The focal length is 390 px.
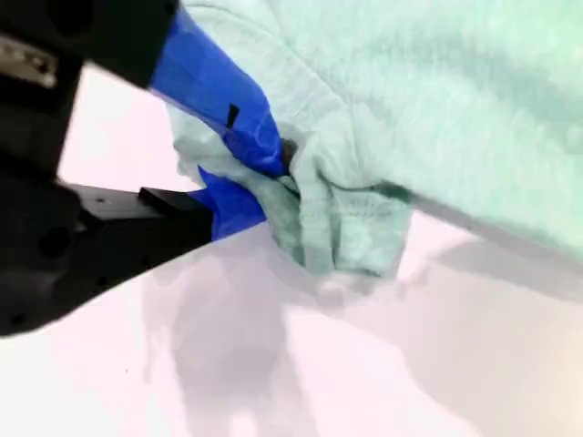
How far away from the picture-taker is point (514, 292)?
3.18 inches

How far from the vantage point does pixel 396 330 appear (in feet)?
0.310

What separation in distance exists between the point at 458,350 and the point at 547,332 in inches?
0.70

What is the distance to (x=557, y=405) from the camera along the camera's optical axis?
75mm

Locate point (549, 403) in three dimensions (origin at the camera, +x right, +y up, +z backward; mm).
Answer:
(45, -40, -76)

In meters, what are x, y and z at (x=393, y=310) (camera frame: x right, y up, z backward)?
(0.020, -0.027, -0.096)

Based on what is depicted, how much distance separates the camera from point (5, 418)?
0.200 meters

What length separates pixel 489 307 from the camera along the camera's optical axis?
83 millimetres

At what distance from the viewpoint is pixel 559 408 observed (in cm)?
7.5

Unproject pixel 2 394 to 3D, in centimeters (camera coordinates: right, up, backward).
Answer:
(-15.7, -10.3, -20.5)

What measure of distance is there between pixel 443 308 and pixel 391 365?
0.068 feet

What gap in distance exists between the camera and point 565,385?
0.075m

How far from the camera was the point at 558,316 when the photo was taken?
0.076 meters

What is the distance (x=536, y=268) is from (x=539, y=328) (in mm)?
13

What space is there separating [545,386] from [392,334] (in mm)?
31

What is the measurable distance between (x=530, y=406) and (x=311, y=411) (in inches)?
2.16

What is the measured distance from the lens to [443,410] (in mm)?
88
